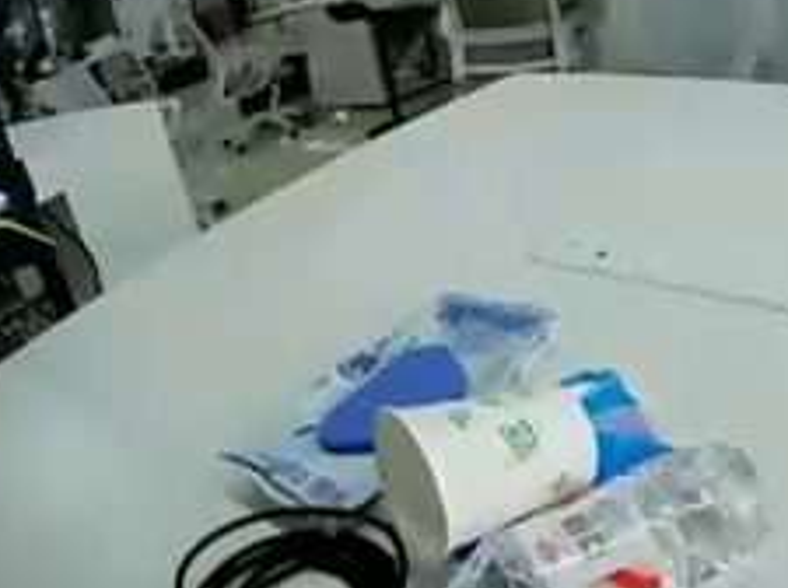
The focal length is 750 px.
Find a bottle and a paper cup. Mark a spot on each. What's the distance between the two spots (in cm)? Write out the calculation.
Bottle: pixel (583, 572), depth ~ 29.3 cm
Paper cup: pixel (467, 467), depth ~ 30.6 cm
Gap in the image plane ~ 6.3 cm
Depth gap = 30.6 - 29.3 = 1.3 cm
Straight-line distance = sqrt(gap in the image plane**2 + depth gap**2) = sqrt(6.3**2 + 1.3**2) = 6.4 cm
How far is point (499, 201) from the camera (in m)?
0.787
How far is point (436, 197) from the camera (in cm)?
82.5
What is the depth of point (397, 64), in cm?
390.0
